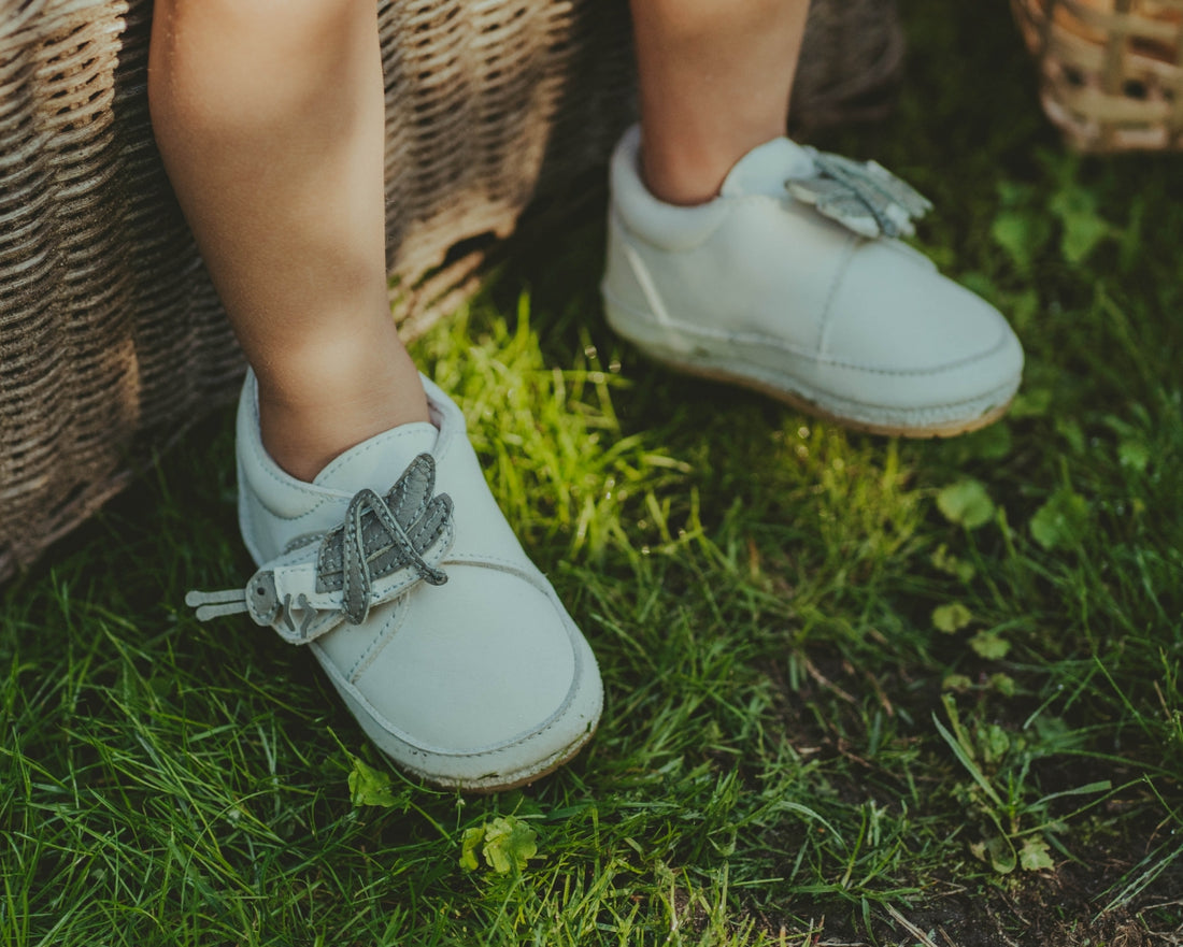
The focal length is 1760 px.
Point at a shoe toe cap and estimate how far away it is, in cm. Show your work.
Pixel: (473, 677)
Edge pixels: (333, 675), (599, 677)
Apparent size = sqrt((599 - 333)^2 + (677 - 675)^2) = 266 px
True size: about 6.9 cm
Depth = focal length * true size / apparent size = 1760 * 6.9 / 266 = 45.7 cm
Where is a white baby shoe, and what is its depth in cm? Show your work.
Pixel: (416, 602)
Edge pixels: (239, 403), (558, 765)
Apparent size = sqrt((558 - 239)^2 + (765 - 403)^2) = 482 px
True size: about 12.6 cm
Depth = focal length * true size / apparent size = 1760 * 12.6 / 482 = 46.0 cm
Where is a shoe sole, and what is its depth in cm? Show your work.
Pixel: (803, 400)
Edge pixels: (608, 321), (988, 425)
Apparent size = sqrt((988 - 608)^2 + (425 - 321)^2) = 394 px
True size: about 12.0 cm
Depth = focal length * true size / apparent size = 1760 * 12.0 / 394 = 53.6 cm
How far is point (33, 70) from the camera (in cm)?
41.8
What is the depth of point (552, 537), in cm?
53.5
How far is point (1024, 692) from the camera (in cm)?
50.2
